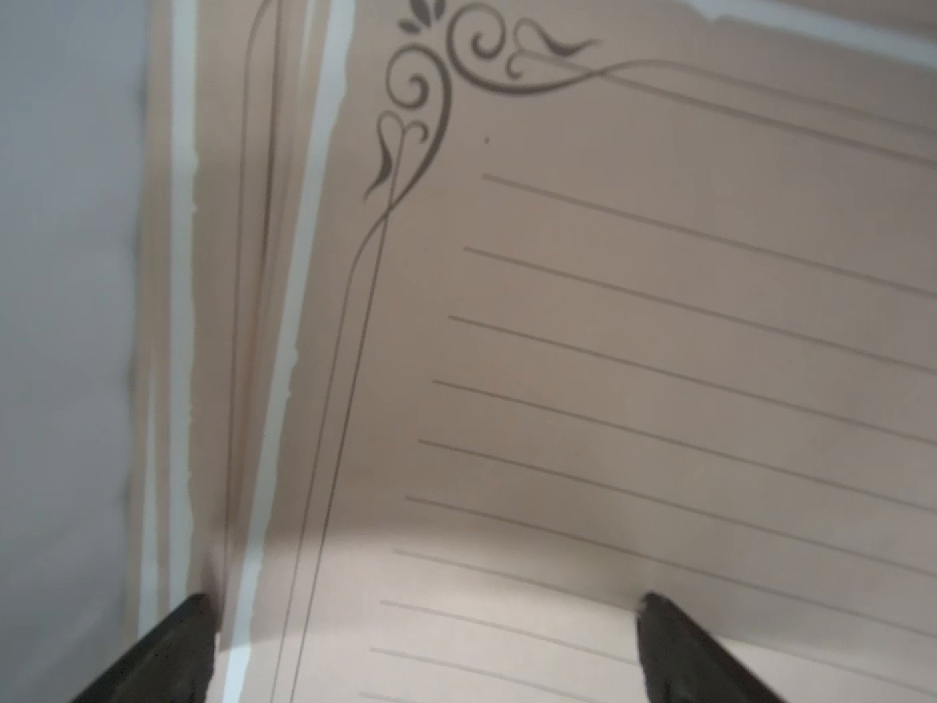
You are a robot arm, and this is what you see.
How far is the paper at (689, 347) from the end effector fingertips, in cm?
Approx. 7.3 centimeters
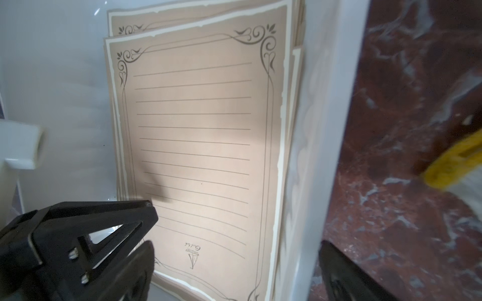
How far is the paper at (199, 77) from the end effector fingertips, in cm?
Approx. 12.7 centimeters
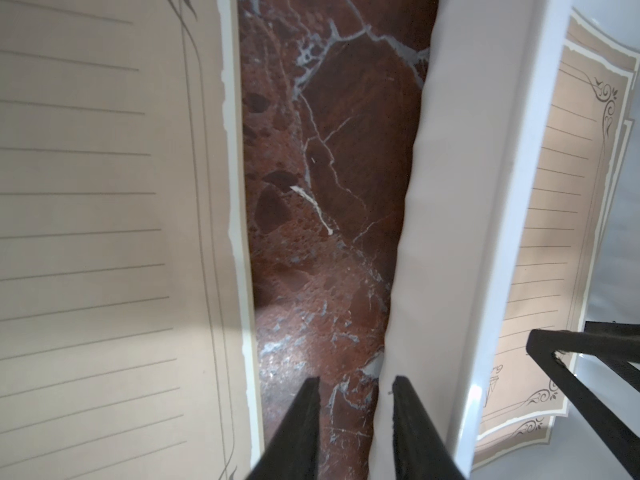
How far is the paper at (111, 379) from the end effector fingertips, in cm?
Approx. 8.9 centimeters
